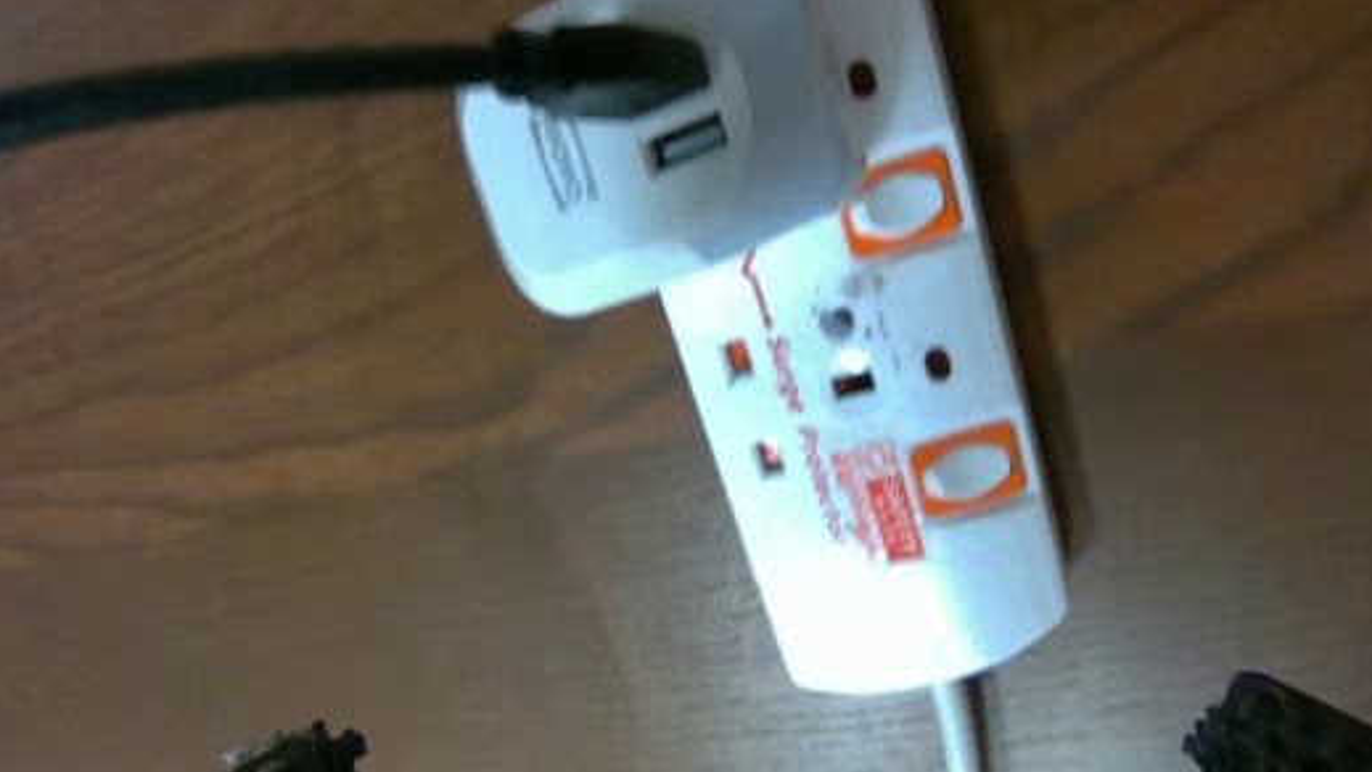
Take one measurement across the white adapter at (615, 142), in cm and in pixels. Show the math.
True size ≈ 6.4 cm
Endpoints: (478, 188), (834, 69)
Size in the image = √((834 − 478)² + (188 − 69)²) = 375 px
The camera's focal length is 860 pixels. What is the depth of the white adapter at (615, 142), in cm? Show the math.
Depth = focal length × true size / size in the image = 860 × 6.4 / 375 = 14.7 cm
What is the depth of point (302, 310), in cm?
24.8
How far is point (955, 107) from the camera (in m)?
0.161
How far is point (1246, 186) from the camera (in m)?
0.162
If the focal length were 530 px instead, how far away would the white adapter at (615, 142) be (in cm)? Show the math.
Depth = focal length × true size / size in the image = 530 × 6.4 / 375 = 9.0 cm
